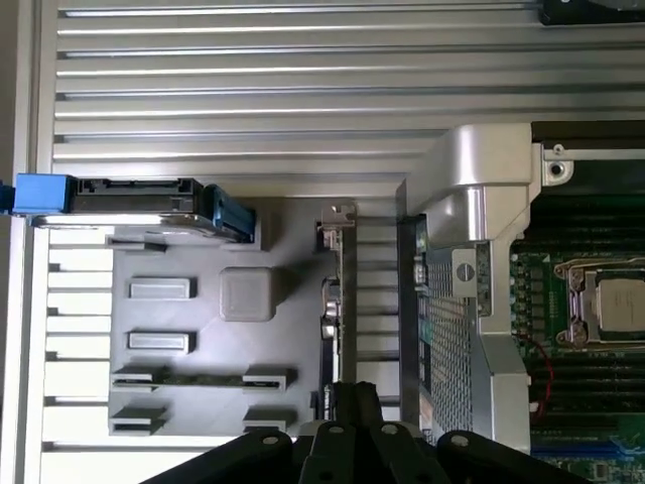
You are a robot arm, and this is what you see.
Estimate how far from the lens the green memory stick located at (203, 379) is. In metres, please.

Its depth is about 0.335 m.

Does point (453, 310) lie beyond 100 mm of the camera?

yes

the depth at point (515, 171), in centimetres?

About 18.9 cm.

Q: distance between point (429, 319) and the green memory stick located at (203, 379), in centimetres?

My estimate is 19.4 cm.

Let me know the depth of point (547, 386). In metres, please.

0.324 m.

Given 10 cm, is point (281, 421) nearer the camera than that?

no

